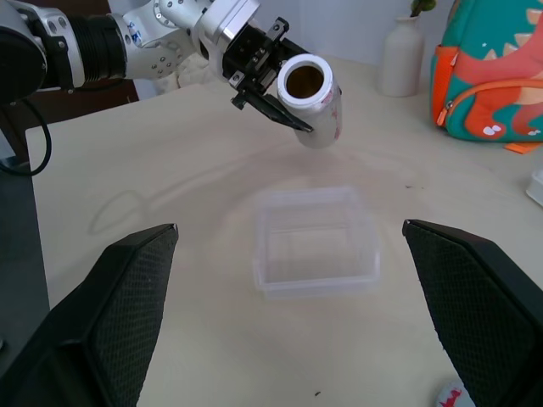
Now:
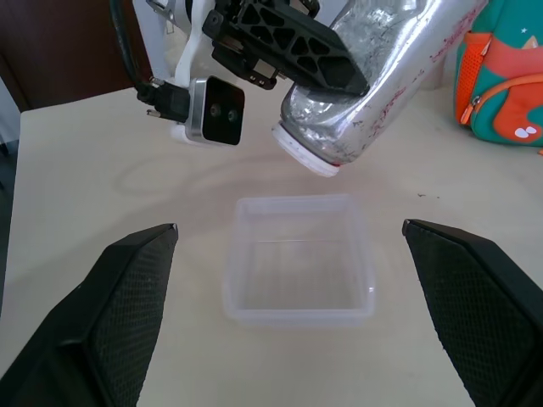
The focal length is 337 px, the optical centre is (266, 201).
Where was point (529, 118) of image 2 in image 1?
[494, 118]
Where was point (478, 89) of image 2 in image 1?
[450, 95]
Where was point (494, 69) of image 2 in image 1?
[462, 78]
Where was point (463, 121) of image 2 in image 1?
[439, 123]
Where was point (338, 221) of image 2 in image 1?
[340, 210]
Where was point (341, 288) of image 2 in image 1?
[349, 264]
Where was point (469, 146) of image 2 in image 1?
[446, 144]
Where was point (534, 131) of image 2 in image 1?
[499, 128]
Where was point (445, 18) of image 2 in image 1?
moved
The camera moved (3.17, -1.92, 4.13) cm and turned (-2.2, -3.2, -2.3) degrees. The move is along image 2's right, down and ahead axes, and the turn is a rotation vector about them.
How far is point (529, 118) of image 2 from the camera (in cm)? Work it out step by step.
In image 1: (494, 118)
Lens distortion: small
Without the rotation = (494, 118) rotated by (2.2, 3.2, 2.3) degrees = (529, 111)
Shift in y = 111 − 118 = -7 px, too small to triangulate
Estimated depth ≈ 37.6 cm
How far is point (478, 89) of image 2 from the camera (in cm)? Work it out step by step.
In image 1: (450, 95)
Lens distortion: small
Without the rotation = (450, 95) rotated by (2.2, 3.2, 2.3) degrees = (482, 85)
Shift in x = 482 − 478 = 4 px, too small to triangulate
Estimated depth ≈ 40.3 cm
